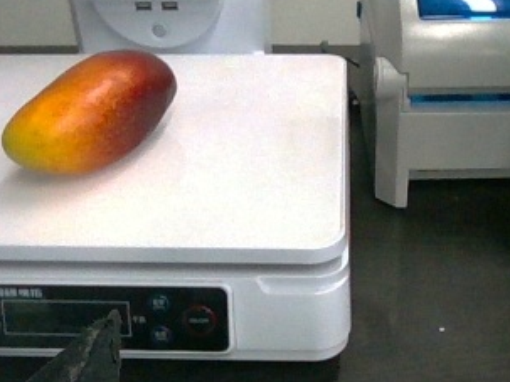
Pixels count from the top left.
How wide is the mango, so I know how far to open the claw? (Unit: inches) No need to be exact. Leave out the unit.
2
